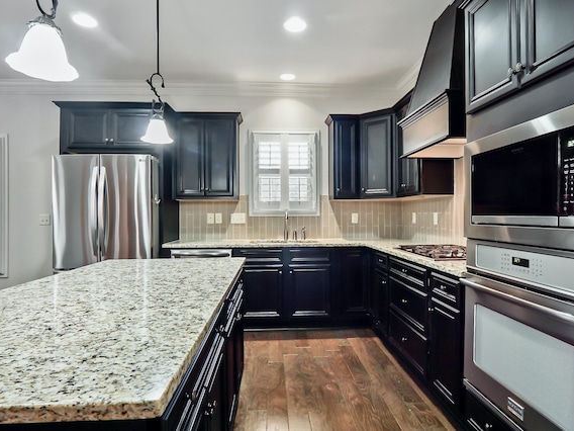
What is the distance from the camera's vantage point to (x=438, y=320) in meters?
2.04

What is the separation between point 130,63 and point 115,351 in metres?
3.55

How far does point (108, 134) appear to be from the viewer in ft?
11.5

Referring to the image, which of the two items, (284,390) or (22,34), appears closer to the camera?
(284,390)

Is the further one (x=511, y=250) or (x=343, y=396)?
(x=343, y=396)

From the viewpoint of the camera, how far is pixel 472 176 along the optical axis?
1.68 meters

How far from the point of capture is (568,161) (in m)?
1.11

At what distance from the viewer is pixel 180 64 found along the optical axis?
138 inches

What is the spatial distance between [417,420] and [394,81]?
3467mm

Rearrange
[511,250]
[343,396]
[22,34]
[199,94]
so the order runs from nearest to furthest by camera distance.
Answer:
[511,250]
[343,396]
[22,34]
[199,94]

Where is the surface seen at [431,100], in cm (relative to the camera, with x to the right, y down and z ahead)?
(93, -74, 211)

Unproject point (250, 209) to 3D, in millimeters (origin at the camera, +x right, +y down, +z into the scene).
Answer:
(-447, -69, 4084)

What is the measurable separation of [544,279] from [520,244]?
17cm

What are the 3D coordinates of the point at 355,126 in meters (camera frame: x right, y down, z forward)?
(0.78, -1.01, 3.75)

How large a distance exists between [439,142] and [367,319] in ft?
7.04

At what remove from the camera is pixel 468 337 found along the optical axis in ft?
5.58

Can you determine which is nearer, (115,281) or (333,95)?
(115,281)

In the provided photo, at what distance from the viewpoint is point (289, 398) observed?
2218mm

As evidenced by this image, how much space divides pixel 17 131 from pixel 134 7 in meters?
2.53

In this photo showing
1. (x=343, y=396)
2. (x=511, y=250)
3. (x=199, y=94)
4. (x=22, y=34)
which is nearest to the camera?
(x=511, y=250)

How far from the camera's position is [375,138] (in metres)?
3.63

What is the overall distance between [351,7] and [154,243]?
276cm

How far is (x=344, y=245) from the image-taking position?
3.50 meters
